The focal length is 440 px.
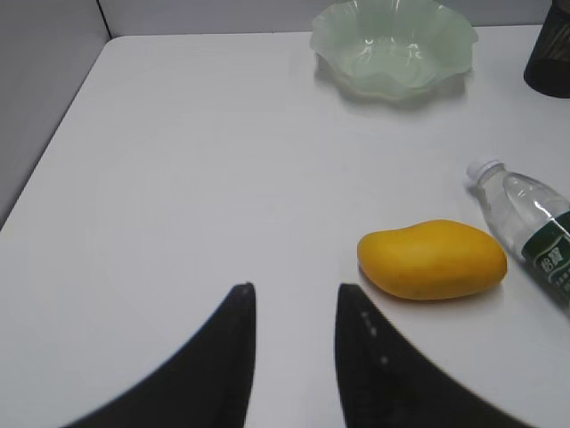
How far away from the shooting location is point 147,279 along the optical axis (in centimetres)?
39.6

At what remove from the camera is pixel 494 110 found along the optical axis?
540 millimetres

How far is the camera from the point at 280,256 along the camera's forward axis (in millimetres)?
408

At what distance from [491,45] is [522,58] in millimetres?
48

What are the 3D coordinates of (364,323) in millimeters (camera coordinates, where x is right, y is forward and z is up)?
(17, 94, -27)

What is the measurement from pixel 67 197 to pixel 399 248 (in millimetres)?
344

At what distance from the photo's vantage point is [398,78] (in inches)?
23.08

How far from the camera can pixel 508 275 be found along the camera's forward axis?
38.8 centimetres

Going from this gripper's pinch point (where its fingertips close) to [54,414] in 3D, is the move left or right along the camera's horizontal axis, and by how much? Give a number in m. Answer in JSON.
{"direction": "left", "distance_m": 0.171}

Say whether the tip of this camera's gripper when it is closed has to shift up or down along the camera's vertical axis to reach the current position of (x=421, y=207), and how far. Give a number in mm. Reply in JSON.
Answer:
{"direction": "up", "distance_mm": 27}

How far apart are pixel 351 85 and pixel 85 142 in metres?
0.33

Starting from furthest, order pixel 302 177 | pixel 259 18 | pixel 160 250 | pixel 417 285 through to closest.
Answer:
pixel 259 18, pixel 302 177, pixel 160 250, pixel 417 285

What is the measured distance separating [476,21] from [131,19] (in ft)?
1.71

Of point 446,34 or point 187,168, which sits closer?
point 187,168

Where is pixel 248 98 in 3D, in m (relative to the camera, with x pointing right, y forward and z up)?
(-0.047, 0.572, 0.130)

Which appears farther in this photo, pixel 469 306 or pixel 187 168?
pixel 187 168

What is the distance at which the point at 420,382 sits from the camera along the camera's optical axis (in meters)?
0.07

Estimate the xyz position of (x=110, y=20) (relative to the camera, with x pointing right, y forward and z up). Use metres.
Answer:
(-0.265, 0.671, 0.271)

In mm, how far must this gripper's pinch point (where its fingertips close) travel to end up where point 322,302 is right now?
263

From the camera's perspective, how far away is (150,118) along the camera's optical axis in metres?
0.55

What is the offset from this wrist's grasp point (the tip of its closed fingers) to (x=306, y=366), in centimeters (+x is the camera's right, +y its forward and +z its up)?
(1.4, 22.1, -9.4)

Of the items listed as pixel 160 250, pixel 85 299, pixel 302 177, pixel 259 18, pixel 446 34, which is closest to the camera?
pixel 85 299

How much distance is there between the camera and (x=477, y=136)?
20.00 inches

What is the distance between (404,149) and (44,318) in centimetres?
39.4

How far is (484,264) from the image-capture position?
34.4cm

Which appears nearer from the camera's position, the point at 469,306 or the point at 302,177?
the point at 469,306

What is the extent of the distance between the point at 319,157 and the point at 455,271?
20.6 cm
